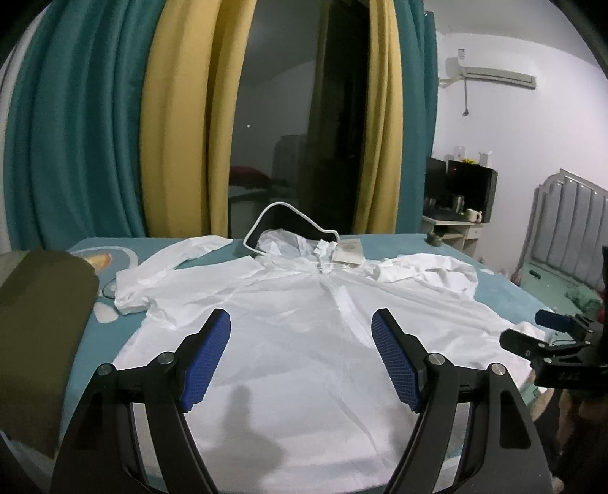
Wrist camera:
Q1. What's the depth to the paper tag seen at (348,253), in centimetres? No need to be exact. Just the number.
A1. 51

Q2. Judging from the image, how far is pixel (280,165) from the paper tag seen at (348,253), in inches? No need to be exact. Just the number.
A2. 32

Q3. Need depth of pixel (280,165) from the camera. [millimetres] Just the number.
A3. 1161

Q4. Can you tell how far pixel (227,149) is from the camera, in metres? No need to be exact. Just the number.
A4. 0.55

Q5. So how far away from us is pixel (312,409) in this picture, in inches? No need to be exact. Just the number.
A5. 7

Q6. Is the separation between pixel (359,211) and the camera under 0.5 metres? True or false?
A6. false

